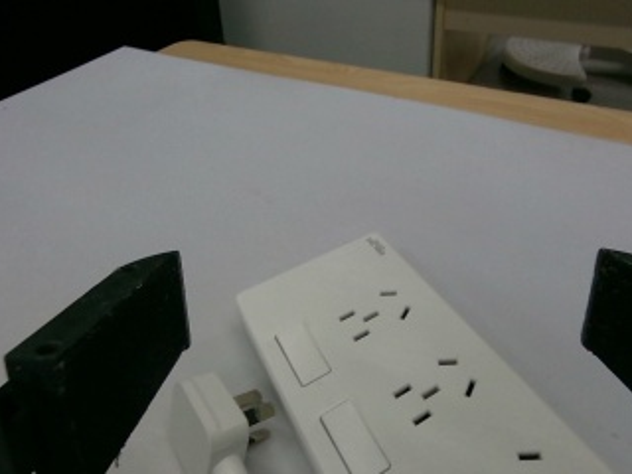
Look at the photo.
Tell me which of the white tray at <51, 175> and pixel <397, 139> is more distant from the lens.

I don't see a white tray.

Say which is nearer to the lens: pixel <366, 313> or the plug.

The plug.

